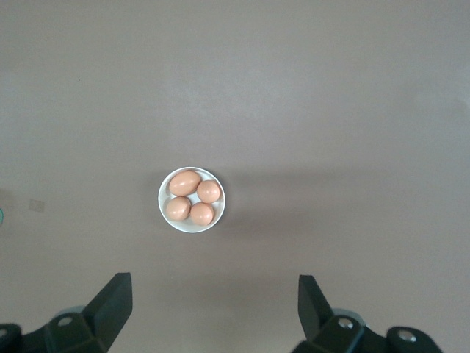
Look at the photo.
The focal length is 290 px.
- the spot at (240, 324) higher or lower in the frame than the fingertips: Lower.
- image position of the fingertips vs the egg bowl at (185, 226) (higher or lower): Lower.
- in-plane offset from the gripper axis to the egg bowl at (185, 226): 3.1 inches left, then 2.7 inches down.
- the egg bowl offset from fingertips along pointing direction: 13.8 inches.
